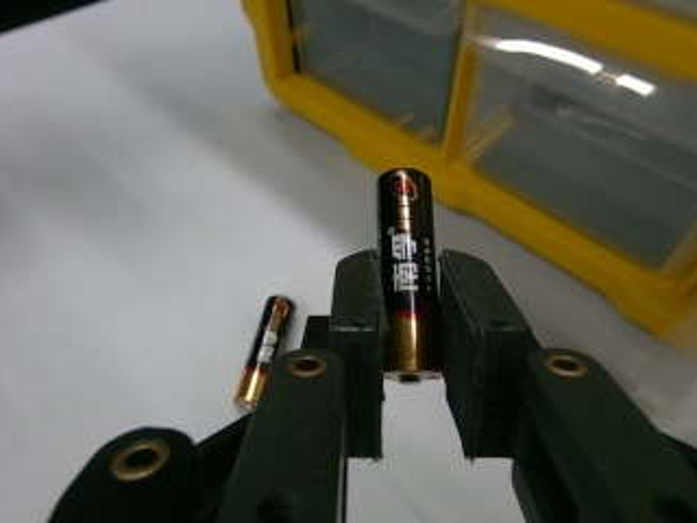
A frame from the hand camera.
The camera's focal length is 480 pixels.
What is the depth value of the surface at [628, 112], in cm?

It's roughly 15.2 cm from the lens.

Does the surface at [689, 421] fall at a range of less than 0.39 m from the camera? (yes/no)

Yes

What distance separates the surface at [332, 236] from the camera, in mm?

The surface at [332, 236] sits about 246 mm away.

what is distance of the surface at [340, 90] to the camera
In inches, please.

It's 10.8 in away.

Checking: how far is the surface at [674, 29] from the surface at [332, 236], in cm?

16.2 cm

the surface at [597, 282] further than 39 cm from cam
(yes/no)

No

